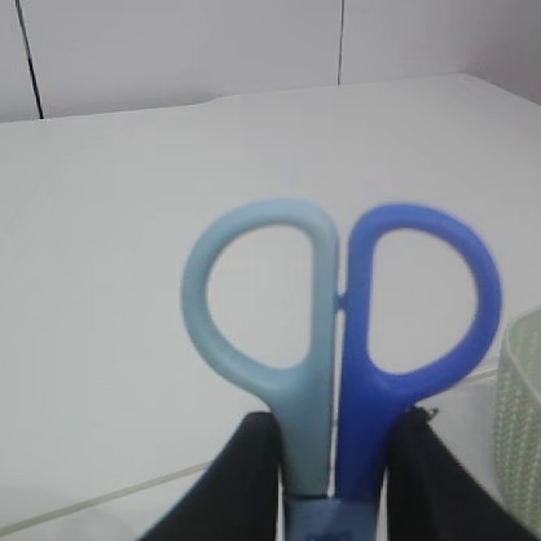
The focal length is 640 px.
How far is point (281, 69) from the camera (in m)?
0.86
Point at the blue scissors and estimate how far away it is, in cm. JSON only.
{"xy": [297, 394], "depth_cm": 10.7}
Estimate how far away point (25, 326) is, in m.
0.43
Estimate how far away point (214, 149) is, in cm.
68.7
